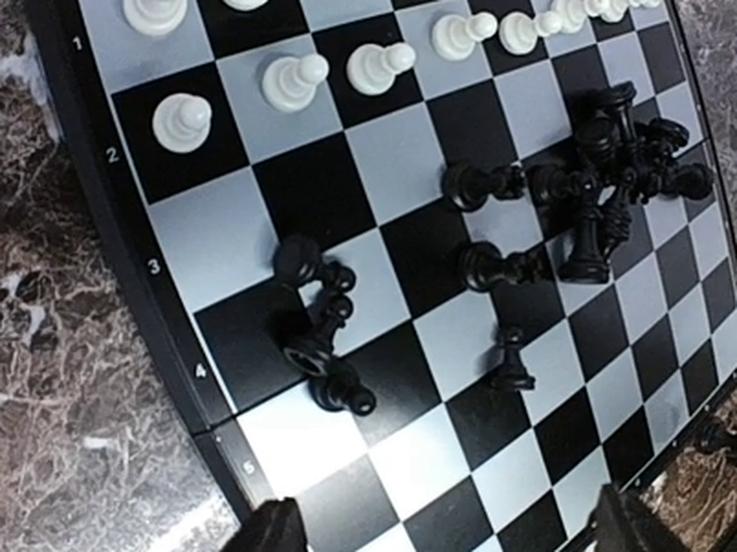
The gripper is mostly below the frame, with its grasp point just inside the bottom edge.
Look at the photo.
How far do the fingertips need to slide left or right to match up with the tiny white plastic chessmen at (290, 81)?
It's 4.3 cm left.
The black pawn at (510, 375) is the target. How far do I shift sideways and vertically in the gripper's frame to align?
Move 2.3 cm right and 5.4 cm down.
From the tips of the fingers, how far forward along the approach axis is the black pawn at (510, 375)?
10.3 cm more.
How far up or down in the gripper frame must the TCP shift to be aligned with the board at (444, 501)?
The gripper should go 9.5 cm down.
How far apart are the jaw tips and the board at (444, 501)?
The gap is 12.4 cm.
